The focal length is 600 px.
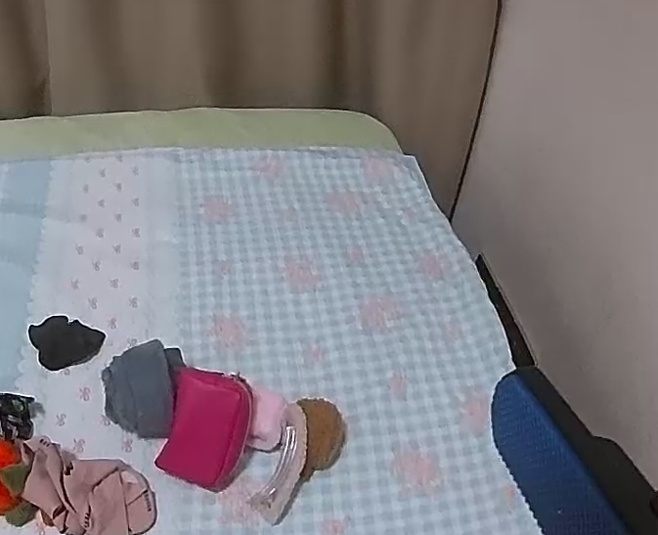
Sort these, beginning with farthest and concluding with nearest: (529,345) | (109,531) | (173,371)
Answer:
(529,345)
(173,371)
(109,531)

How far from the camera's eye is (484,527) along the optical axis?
0.51m

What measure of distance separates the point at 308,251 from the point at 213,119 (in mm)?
327

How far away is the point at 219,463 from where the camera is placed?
49.5 centimetres

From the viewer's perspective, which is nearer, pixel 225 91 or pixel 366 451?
pixel 366 451

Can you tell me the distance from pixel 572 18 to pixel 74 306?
2.311ft

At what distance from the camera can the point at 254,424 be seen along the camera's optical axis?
1.751 feet

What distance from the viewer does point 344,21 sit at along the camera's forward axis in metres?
0.94

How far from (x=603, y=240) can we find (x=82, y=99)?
0.82 m

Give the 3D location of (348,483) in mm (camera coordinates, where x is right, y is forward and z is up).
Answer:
(23, 530, -199)

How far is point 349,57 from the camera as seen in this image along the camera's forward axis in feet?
3.22

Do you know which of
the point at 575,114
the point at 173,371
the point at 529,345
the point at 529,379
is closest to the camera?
the point at 529,379

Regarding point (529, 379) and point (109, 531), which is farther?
point (109, 531)

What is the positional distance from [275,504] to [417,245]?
15.03 inches

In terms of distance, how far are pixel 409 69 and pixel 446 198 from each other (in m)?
0.26

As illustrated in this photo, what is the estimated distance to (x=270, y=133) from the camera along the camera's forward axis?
3.008 feet

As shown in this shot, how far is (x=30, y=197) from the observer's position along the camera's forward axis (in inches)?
29.01

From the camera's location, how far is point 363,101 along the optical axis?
101.8 cm

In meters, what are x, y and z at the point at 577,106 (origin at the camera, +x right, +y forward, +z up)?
(0.327, 0.711, 0.196)

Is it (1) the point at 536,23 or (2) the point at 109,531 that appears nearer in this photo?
(2) the point at 109,531

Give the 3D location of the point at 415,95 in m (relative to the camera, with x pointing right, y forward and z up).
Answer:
(0.147, 0.957, 0.278)

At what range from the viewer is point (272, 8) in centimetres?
89.2

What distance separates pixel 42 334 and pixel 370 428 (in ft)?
1.14
